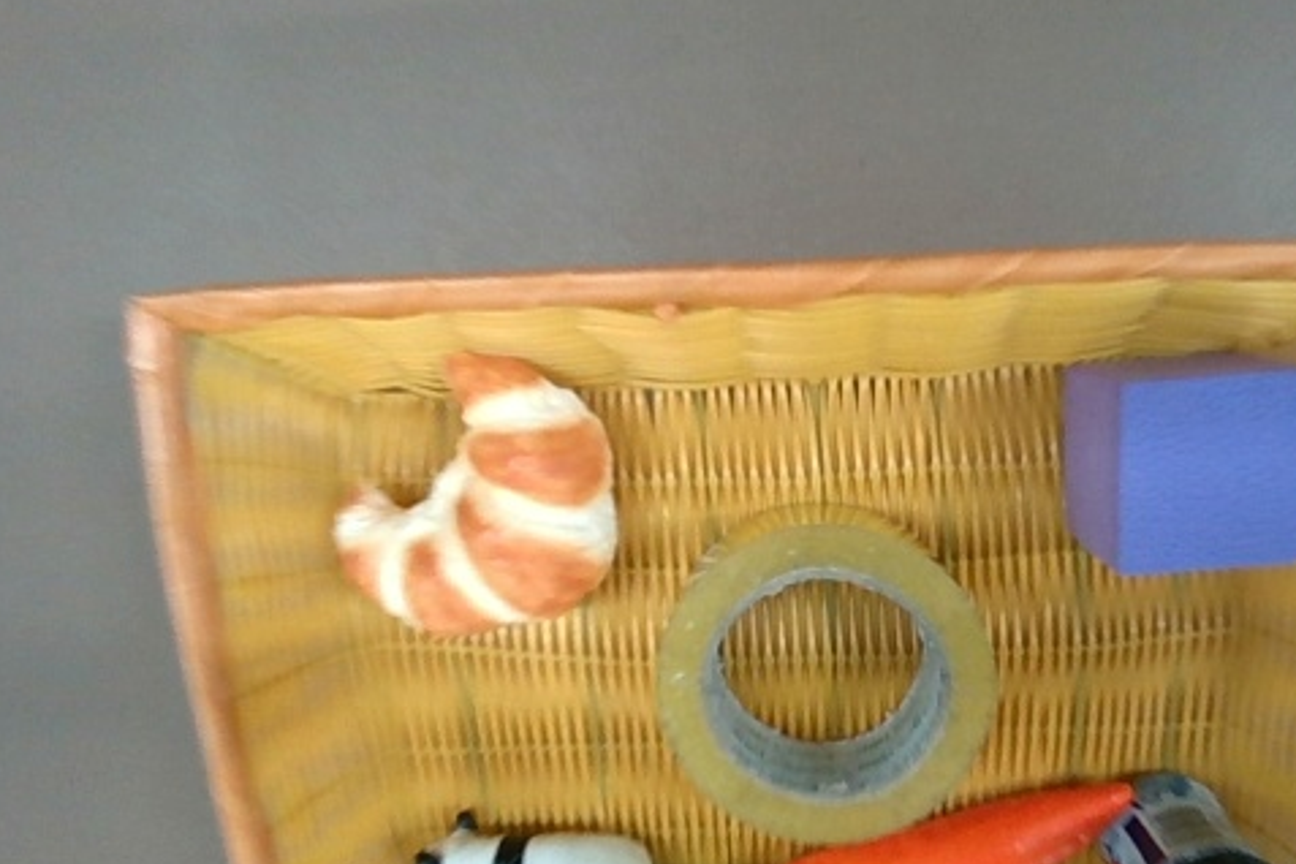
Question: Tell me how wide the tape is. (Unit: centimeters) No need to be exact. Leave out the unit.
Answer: 11

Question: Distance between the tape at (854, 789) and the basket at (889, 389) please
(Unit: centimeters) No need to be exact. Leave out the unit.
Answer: 14

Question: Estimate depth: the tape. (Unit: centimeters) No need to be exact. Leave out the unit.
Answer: 36

